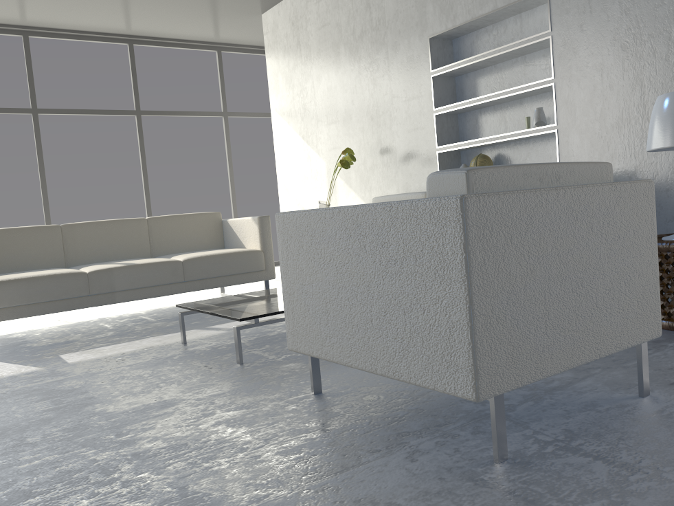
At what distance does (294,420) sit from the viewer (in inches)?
68.4

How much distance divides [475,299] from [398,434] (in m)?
0.49

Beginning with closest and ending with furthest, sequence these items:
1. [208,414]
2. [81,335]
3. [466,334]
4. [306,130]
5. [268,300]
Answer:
[466,334] → [208,414] → [268,300] → [81,335] → [306,130]

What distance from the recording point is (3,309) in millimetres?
3251

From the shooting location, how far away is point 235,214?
678cm

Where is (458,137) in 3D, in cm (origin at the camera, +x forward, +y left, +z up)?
(421, -84, 79)

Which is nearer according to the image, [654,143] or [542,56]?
[654,143]

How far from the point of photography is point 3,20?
5348 mm

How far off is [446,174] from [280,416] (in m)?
0.87

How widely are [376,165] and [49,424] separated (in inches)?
127

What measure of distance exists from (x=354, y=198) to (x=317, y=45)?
4.42 ft

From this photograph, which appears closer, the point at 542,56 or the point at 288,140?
the point at 542,56

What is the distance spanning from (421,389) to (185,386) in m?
0.86

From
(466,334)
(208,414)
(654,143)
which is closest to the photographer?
(466,334)

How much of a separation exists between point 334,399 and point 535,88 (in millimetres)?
2334

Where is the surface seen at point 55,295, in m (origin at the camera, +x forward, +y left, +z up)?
(3.38, 1.57, -0.24)

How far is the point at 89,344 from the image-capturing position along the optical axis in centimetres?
317

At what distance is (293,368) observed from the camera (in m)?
2.33

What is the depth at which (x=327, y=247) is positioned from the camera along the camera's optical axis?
1.68 meters

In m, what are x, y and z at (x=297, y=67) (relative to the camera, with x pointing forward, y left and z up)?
(5.40, 0.35, 1.65)

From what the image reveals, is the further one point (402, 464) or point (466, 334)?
point (402, 464)

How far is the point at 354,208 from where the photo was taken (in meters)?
1.55

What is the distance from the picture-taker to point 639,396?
1.68m
